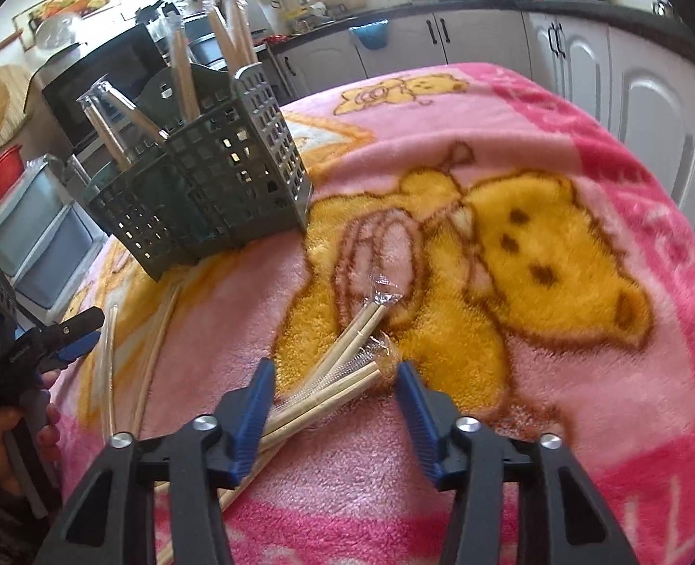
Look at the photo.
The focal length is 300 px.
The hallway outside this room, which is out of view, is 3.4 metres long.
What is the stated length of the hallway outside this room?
3.4 metres

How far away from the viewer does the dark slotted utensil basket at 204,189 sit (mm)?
184 mm

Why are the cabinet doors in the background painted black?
The cabinet doors in the background are white, not black.

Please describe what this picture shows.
A gripper with blue-tipped jaws is positioned over plastic-wrapped chopsticks on a pink bear-patterned blanket, with a dark basket holding more of them and kitchen cabinets behind.

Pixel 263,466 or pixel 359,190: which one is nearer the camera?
pixel 263,466

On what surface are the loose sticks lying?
A pink blanket with cartoon bears

